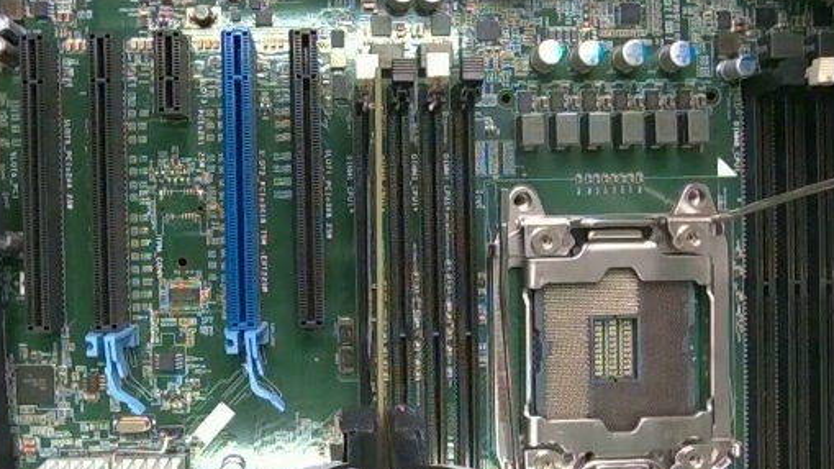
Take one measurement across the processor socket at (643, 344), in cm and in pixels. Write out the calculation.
Real span ≈ 6.6 cm
Endpoints: (524, 346), (727, 343)
Span in the image = sqrt((727 - 524)^2 + (346 - 343)^2) = 203 px
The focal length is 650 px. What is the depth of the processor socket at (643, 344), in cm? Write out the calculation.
Depth = focal length * real span / span in the image = 650 * 6.6 / 203 = 21.1 cm
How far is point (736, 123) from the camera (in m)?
0.206
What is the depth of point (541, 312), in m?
0.202
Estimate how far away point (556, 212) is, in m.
0.205
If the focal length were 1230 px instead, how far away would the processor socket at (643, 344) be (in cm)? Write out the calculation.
Depth = focal length * real span / span in the image = 1230 * 6.6 / 203 = 40.0 cm
